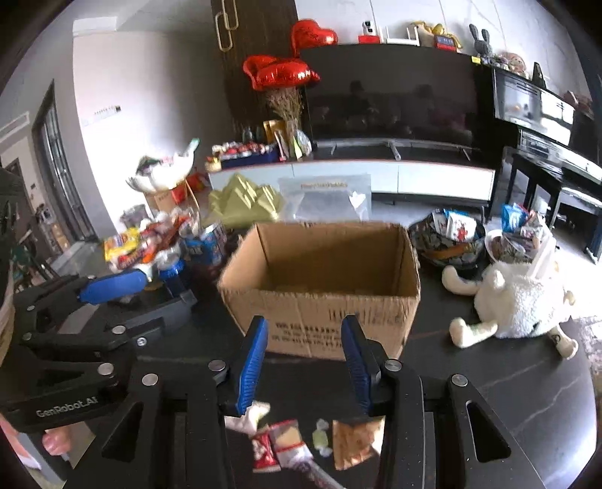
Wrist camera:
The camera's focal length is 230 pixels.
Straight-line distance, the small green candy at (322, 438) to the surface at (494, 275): 350 millimetres.
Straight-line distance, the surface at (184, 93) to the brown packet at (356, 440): 3452 millimetres.
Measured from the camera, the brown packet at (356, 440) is 201 millimetres away.
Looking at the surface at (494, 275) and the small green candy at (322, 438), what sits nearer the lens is the small green candy at (322, 438).
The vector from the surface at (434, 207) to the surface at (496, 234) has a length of 1097 millimetres.
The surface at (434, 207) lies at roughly 1437 millimetres from the camera.
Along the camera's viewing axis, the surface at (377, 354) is 86 millimetres out.
